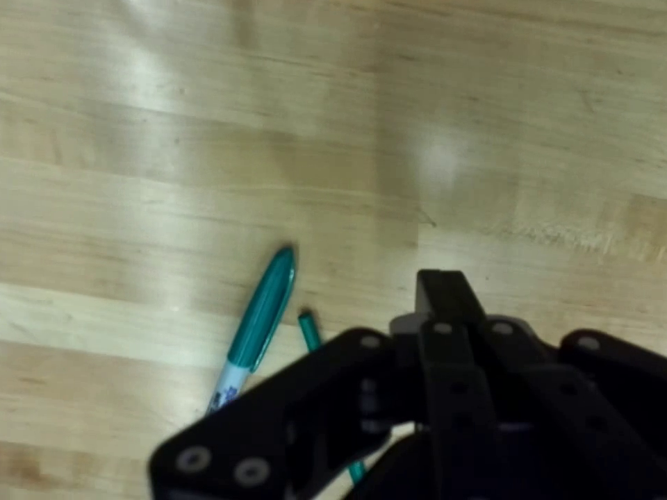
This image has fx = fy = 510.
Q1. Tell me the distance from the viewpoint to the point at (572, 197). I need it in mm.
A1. about 195 mm

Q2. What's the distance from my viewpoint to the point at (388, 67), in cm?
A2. about 18.2 cm

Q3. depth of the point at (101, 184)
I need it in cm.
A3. about 19.8 cm

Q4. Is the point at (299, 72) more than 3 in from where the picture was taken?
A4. yes

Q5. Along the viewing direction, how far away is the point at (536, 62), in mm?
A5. about 180 mm

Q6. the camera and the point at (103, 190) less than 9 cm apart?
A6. no

